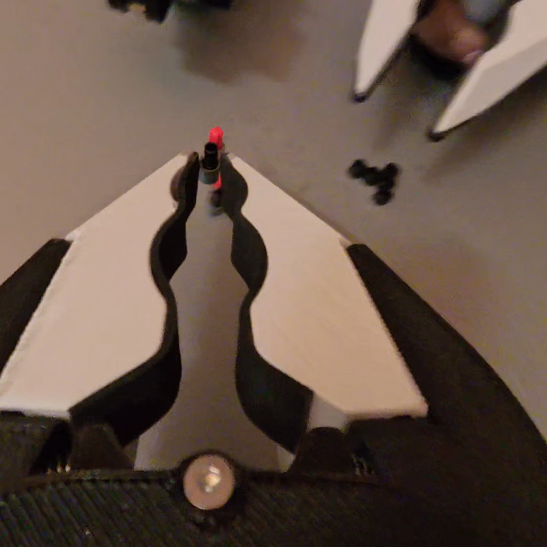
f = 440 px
The distance between the lens and the surface at (280, 290) is 0.086 meters.
distance from the surface at (281, 167) to the surface at (100, 258) is roughly 0.141 meters
The camera sees the surface at (480, 399) at a depth of 0.074 meters.
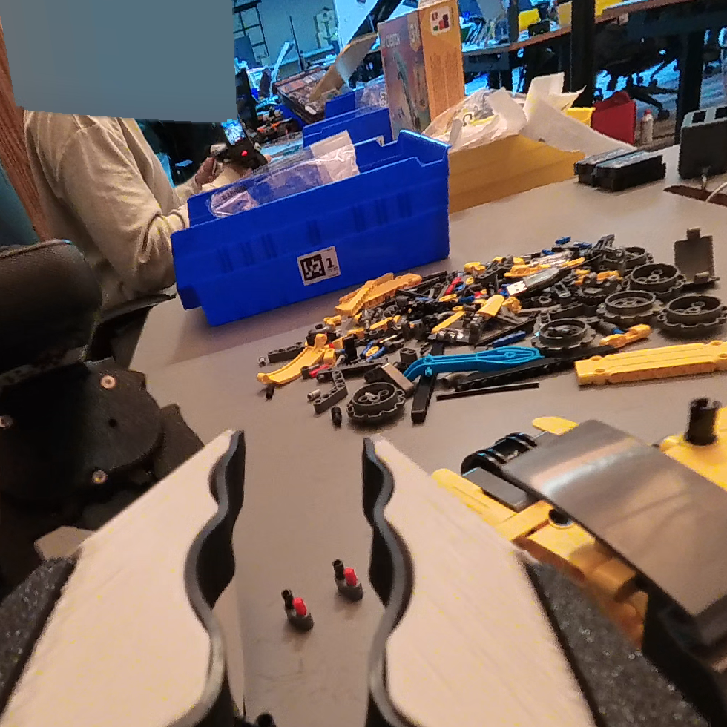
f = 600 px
The distance between the lens and the surface at (436, 372) is 0.428 meters.
distance from the blue bin at (314, 240) to the surface at (420, 149) is roughly 0.185 meters
The camera sees the blue bin at (314, 240) at a depth of 0.639 meters.
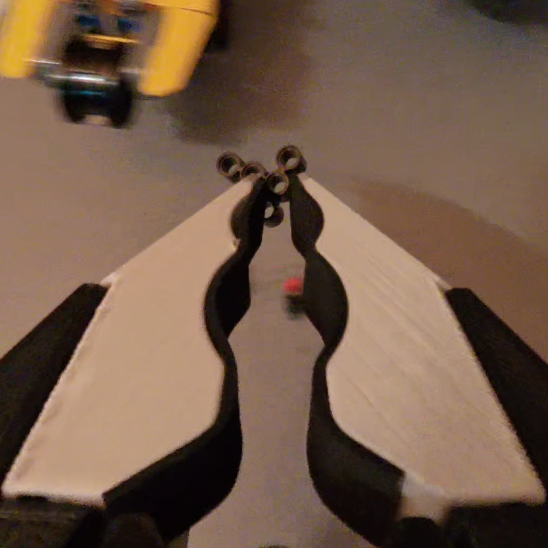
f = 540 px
The distance between the lens and the surface at (511, 234) is 0.249 meters.
distance from the surface at (529, 325) to the surface at (482, 519) is roughly 0.191 meters
The camera sees the surface at (294, 373) at a depth of 0.220 meters.
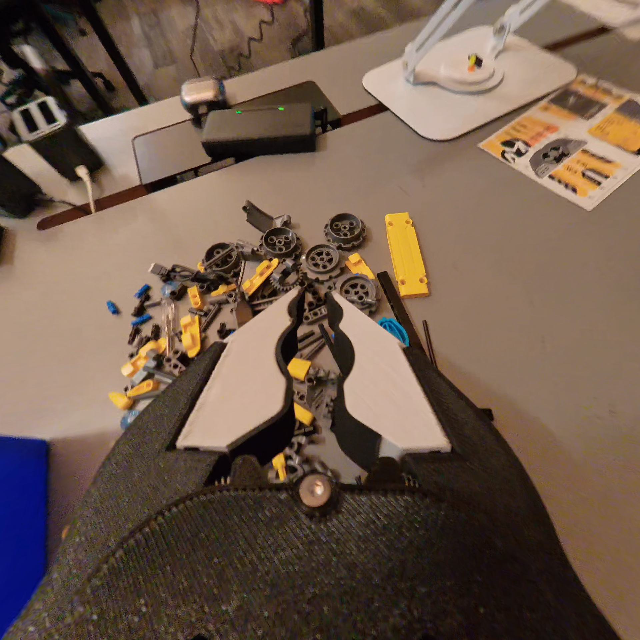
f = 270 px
The distance between the lens and the dark toothed wheels at (322, 258) is 0.240 meters.
distance from the surface at (169, 180) to the grey desk at (502, 277) is roughly 0.372 meters
The camera sees the surface at (245, 590) at a depth of 0.040 meters.
